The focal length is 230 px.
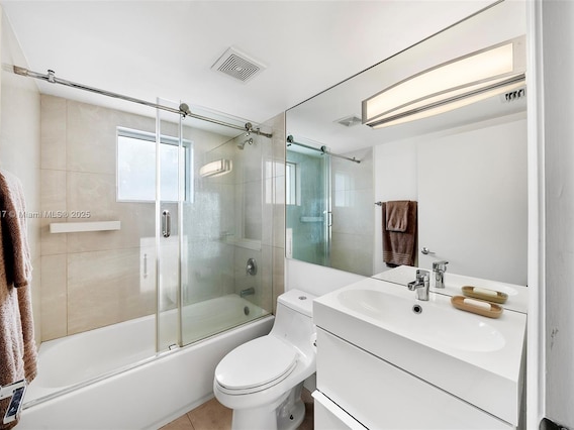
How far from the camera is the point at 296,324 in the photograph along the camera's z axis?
165 cm

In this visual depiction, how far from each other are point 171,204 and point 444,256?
6.90ft

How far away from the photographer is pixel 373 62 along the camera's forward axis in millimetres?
1308

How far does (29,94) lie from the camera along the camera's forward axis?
54.4 inches

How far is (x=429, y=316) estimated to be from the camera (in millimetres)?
999

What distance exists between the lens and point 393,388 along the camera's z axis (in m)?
0.76

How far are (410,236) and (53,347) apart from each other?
2488 millimetres

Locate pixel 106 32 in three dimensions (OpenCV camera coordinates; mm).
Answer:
(-863, -872, 1092)

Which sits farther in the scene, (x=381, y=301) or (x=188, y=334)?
(x=188, y=334)

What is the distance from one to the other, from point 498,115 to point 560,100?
955 millimetres

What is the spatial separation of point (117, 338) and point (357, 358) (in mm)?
2043

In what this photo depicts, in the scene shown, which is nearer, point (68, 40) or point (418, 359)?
point (418, 359)

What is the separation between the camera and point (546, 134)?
0.94ft

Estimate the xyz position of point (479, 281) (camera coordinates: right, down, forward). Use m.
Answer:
(0.86, 0.30, 1.05)

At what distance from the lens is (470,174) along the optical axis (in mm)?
1060

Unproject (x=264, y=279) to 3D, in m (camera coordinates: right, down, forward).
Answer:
(-0.21, 0.59, 2.13)

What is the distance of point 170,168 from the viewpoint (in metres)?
1.77

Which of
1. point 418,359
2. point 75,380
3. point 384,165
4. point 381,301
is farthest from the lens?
point 75,380

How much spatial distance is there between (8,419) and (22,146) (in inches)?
55.0

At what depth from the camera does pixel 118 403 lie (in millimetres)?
1296

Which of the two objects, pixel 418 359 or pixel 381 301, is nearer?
pixel 418 359

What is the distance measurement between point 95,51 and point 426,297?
2.08 m

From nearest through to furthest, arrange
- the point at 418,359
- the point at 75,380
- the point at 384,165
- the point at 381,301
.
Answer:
the point at 418,359 → the point at 381,301 → the point at 384,165 → the point at 75,380
